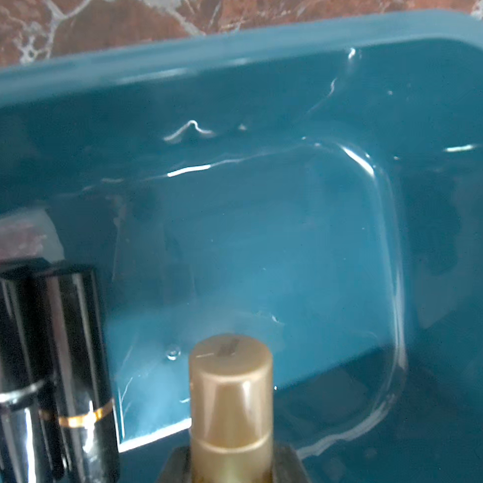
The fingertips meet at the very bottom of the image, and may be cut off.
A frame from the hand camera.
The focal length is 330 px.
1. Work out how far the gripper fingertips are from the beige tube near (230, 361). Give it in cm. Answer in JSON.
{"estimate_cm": 4.0}
